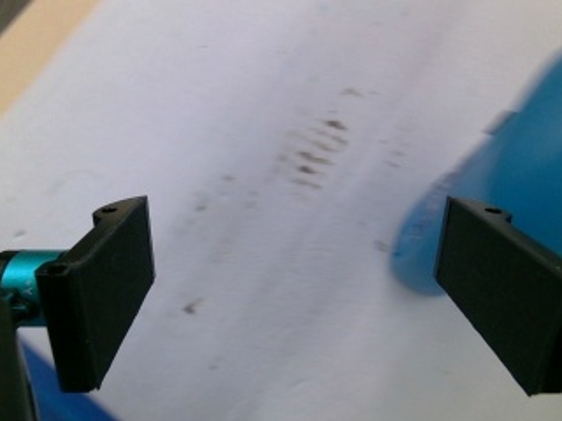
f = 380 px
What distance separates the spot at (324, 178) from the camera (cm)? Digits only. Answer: 29.6
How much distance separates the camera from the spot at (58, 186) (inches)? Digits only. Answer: 12.0
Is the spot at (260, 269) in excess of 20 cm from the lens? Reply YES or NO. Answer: YES.
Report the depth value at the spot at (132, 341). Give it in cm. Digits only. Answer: 26.5
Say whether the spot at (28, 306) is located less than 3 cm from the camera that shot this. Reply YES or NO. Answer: NO.
